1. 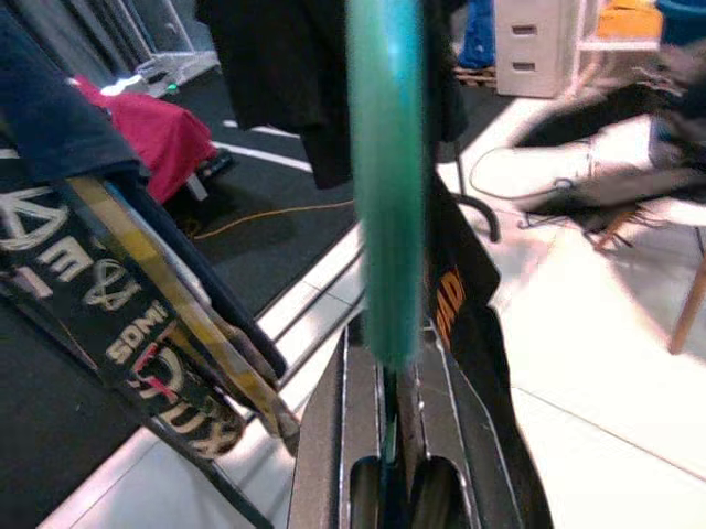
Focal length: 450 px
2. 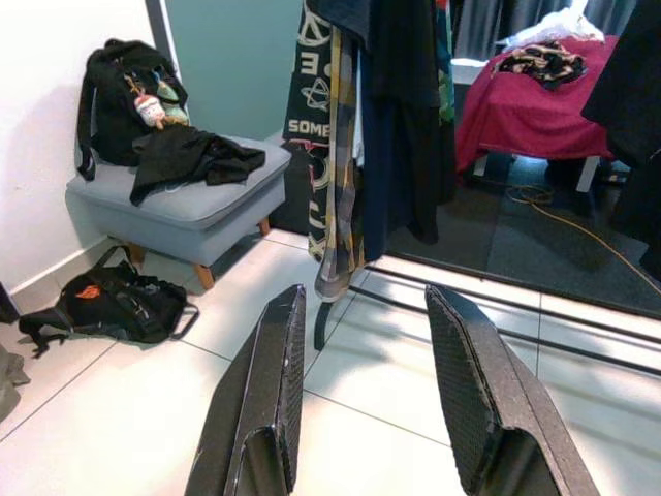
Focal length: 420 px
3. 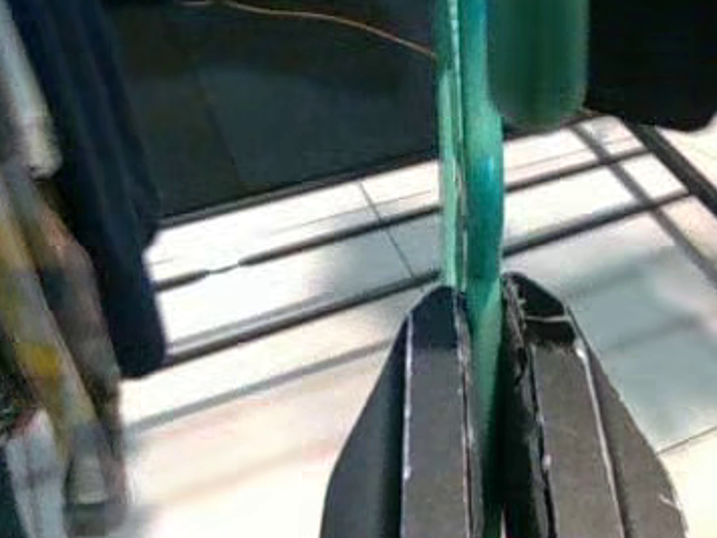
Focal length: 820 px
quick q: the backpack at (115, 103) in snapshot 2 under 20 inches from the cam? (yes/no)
No.

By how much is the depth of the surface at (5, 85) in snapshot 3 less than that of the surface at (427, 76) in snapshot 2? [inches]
9.3 inches.

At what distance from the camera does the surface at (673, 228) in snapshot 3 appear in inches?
47.2 inches.

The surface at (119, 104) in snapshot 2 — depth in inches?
46.8 inches.

